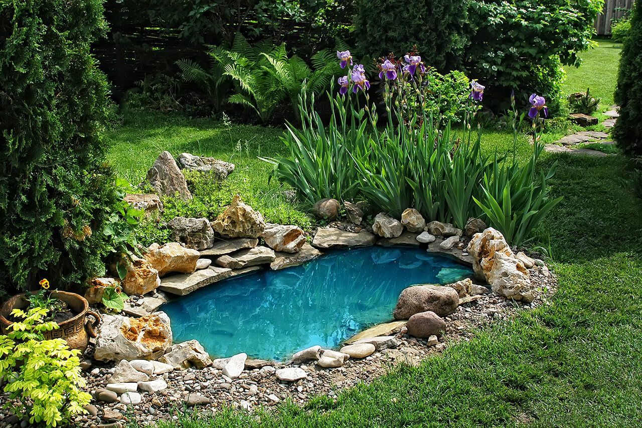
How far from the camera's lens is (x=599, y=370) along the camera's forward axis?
3457 millimetres

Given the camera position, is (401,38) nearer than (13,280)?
No

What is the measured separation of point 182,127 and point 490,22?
15.2 feet

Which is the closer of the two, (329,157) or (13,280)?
(13,280)

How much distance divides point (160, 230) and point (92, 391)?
1845 mm

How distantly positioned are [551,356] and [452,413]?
2.85ft

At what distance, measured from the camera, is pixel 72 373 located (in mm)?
2957

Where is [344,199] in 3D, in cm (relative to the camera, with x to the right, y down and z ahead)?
(24, -14, 618)

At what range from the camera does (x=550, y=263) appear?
4.86 m

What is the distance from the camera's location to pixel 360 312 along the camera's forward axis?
15.3 ft

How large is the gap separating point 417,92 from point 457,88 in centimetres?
289

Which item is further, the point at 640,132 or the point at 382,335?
the point at 640,132

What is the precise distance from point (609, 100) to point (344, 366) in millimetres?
9063

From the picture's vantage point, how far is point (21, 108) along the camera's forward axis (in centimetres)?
353

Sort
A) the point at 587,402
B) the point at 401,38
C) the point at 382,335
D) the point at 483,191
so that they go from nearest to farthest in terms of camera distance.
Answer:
1. the point at 587,402
2. the point at 382,335
3. the point at 483,191
4. the point at 401,38

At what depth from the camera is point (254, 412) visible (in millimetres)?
3162

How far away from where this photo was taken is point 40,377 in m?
2.97

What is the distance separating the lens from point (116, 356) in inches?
141

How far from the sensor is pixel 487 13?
29.5ft

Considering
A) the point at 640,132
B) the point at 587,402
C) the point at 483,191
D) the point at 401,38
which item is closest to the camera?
the point at 587,402

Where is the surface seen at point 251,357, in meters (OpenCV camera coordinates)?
(-0.46, 0.93, 4.00)

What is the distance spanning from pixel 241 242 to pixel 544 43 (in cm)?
598

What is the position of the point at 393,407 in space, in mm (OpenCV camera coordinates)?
(374, 996, 3168)
